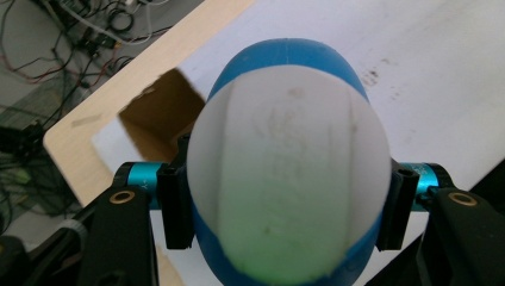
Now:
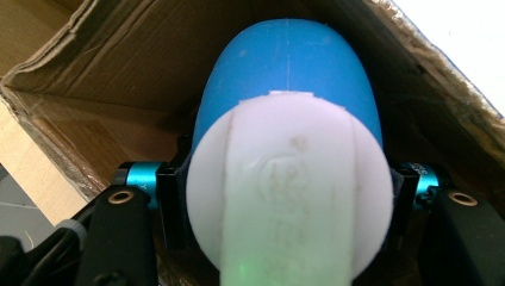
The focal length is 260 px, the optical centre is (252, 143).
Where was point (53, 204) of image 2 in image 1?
hidden
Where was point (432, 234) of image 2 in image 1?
on the gripper
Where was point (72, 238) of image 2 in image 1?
on the gripper
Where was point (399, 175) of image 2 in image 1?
on the gripper
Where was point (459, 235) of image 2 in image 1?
on the gripper
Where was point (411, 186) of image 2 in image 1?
on the gripper
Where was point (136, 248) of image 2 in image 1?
on the gripper
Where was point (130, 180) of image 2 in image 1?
on the gripper
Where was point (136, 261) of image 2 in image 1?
on the gripper
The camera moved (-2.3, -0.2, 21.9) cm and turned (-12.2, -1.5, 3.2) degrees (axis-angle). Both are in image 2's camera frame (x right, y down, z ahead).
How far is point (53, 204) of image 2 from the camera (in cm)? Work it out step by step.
Same point in image 1: hidden, so can't triangulate
Depth: about 28.6 cm
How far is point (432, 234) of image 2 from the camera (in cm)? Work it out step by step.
Same point in image 1: it moves with the camera, so can't triangulate
Depth: about 6.8 cm
